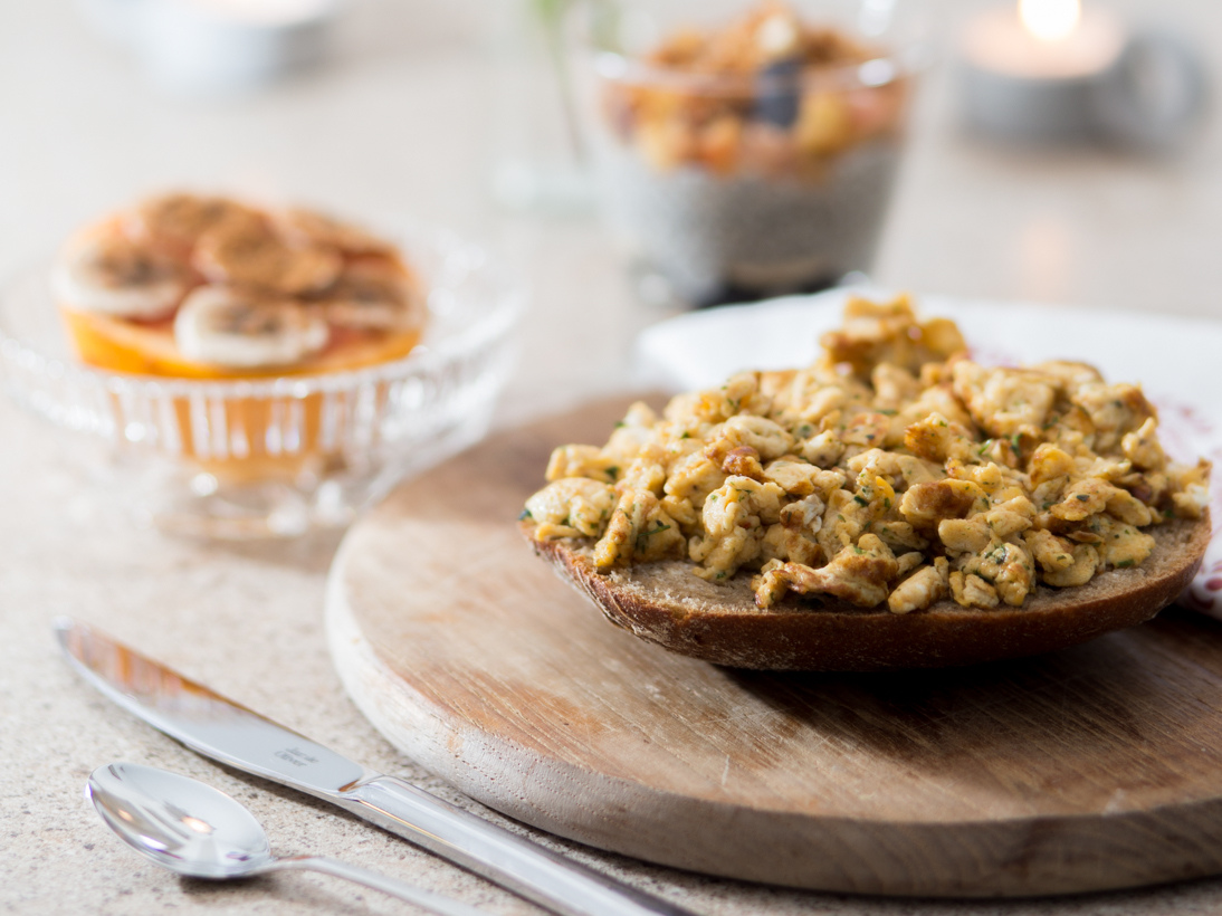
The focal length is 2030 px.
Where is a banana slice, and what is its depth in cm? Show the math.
Pixel: (246, 328)
Edges: (173, 323), (327, 336)
Span in pixels = √((327 - 173)² + (336 - 323)²) = 155 px
Real span ≈ 3.8 cm
Distance from the camera = focal length · real span / span in pixels = 2030 · 3.8 / 155 = 49.8 cm
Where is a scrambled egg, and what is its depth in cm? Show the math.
Pixel: (884, 474)
Edges: (527, 503), (1206, 465)
Span in pixels = √((1206 - 527)² + (503 - 465)²) = 680 px
Real span ≈ 13.2 cm
Distance from the camera = focal length · real span / span in pixels = 2030 · 13.2 / 680 = 39.4 cm
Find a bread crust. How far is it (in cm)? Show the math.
Pixel: (871, 631)
Edges: (559, 573), (1184, 588)
Span in pixels = √((1184 - 559)² + (588 - 573)²) = 625 px
Real span ≈ 11.9 cm
Distance from the camera = focal length · real span / span in pixels = 2030 · 11.9 / 625 = 38.7 cm
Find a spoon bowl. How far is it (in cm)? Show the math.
Pixel: (179, 822)
Edges: (88, 783), (269, 861)
Span in pixels = √((269 - 88)² + (861 - 783)²) = 197 px
Real span ≈ 3.7 cm
Distance from the camera = focal length · real span / span in pixels = 2030 · 3.7 / 197 = 38.1 cm
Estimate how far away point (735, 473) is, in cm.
38.6
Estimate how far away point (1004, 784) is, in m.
0.38
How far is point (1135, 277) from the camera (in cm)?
66.3
